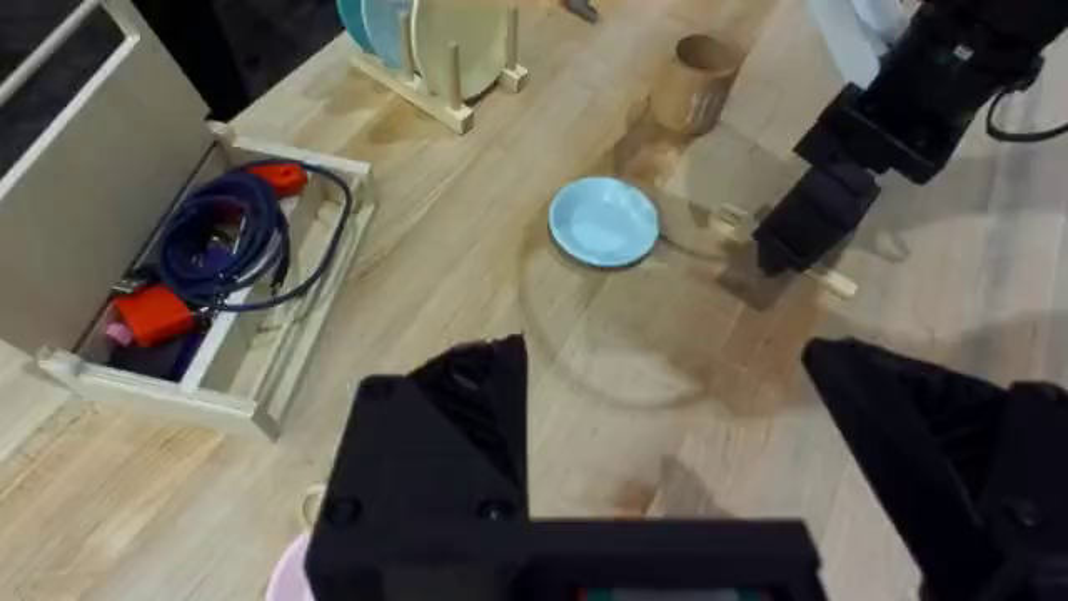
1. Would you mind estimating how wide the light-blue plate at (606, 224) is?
0.08 m
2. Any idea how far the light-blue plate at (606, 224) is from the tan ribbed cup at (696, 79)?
0.13 m
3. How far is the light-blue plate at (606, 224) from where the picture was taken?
0.44 m
